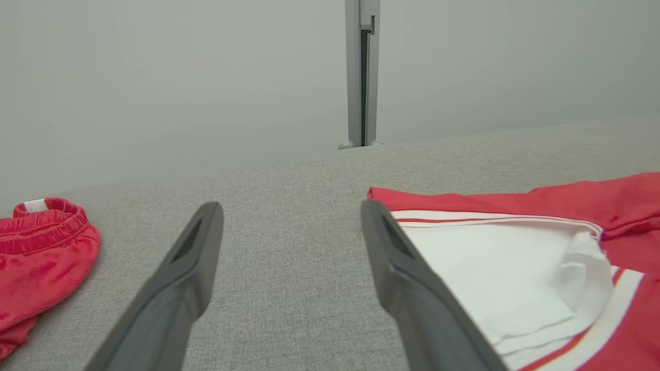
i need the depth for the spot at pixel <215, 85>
I'd estimate 69.2 centimetres.

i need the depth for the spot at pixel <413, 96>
I'd estimate 75.5 centimetres.

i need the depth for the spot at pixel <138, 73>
I'd estimate 65.5 centimetres.

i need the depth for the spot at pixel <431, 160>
I'd estimate 41.5 centimetres.

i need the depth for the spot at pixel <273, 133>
I'd estimate 76.1 centimetres.

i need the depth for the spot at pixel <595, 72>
I'd estimate 76.6 centimetres.

